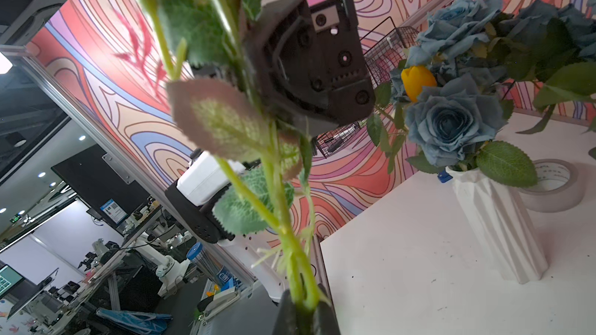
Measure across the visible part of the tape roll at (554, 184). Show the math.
Actual size ≈ 10.8 cm
Edge pixels: (550, 159), (552, 212)
Apparent size = √((552 − 550)² + (212 − 159)²) = 53 px
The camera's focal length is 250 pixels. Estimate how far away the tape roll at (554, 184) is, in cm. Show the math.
Distance = focal length × actual size / apparent size = 250 × 10.8 / 53 = 50.9 cm
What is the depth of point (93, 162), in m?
0.75
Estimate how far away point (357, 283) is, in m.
0.64
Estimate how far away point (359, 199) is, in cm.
87.3
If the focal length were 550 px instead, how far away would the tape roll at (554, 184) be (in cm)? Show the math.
Distance = focal length × actual size / apparent size = 550 × 10.8 / 53 = 112.1 cm
